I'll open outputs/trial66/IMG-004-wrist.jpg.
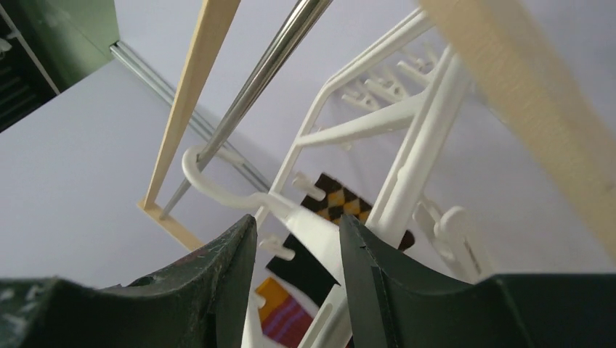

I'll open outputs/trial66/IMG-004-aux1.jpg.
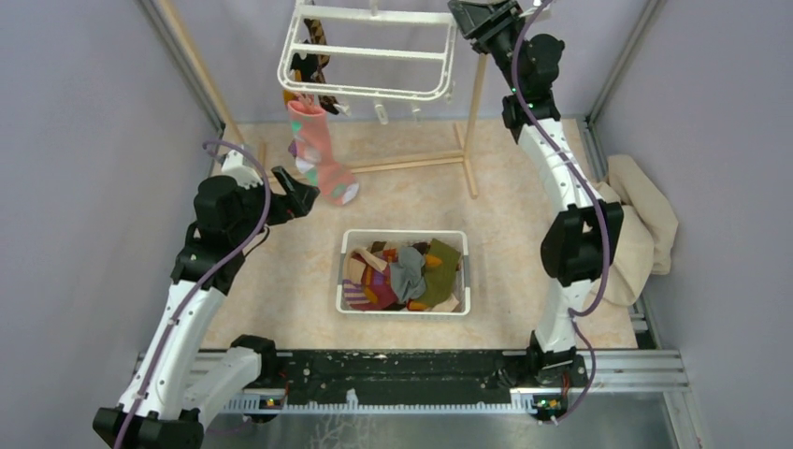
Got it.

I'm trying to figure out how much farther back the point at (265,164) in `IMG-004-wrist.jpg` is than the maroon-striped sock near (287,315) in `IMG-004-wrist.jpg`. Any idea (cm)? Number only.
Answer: 35.6
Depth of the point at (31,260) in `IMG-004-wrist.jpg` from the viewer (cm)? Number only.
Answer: 64.8
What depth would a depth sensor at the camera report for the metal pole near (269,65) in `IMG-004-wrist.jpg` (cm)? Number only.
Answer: 16.1
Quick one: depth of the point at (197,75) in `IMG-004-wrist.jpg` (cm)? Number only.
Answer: 18.4
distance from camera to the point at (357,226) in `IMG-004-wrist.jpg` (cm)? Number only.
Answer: 12.1
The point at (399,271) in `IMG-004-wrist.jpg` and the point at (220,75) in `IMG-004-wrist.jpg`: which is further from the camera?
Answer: point at (220,75) in `IMG-004-wrist.jpg`
